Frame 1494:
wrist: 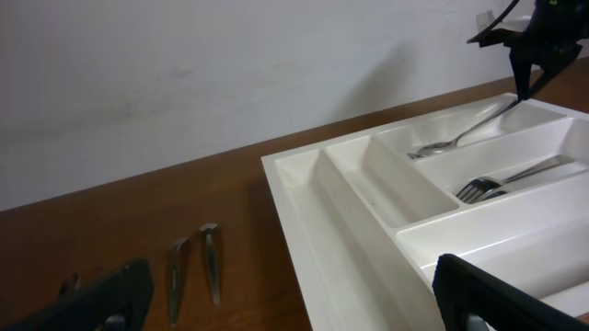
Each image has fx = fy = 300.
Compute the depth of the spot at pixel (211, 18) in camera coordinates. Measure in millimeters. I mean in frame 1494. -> ~517 mm
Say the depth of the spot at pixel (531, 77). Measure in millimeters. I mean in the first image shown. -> ~468 mm
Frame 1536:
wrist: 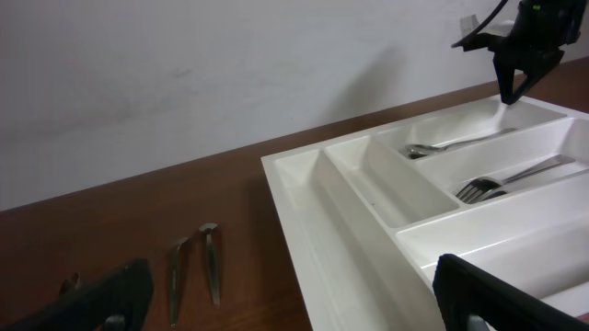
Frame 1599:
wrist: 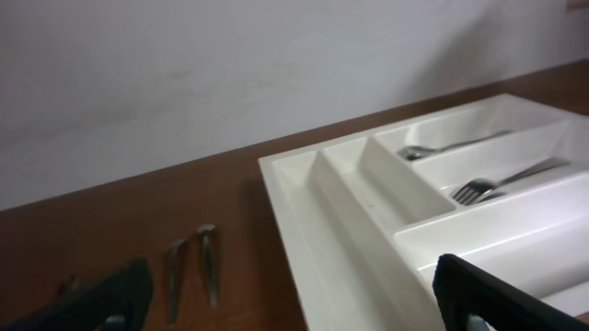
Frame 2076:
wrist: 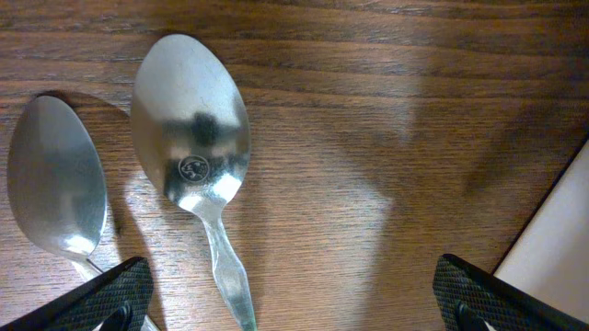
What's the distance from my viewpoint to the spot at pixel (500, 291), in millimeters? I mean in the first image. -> ~68 mm
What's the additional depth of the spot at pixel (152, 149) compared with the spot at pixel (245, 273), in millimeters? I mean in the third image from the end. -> ~257 mm
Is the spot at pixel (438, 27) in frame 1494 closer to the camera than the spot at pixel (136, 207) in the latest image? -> no
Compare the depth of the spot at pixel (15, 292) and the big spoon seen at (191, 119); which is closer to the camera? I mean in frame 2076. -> the big spoon seen at (191, 119)
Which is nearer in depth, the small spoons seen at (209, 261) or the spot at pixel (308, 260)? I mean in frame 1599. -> the spot at pixel (308, 260)
